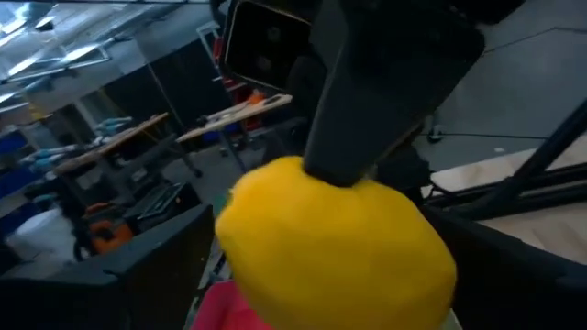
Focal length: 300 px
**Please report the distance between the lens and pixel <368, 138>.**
0.08 m

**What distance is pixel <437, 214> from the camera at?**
0.10 m

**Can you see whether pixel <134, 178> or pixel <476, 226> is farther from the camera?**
pixel <134, 178>

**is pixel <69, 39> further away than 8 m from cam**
no

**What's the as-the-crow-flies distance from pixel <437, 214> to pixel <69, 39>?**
5.67 m

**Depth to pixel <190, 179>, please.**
4.15 m

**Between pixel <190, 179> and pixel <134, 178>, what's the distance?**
0.72 m

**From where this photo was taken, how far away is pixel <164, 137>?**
4.05 m

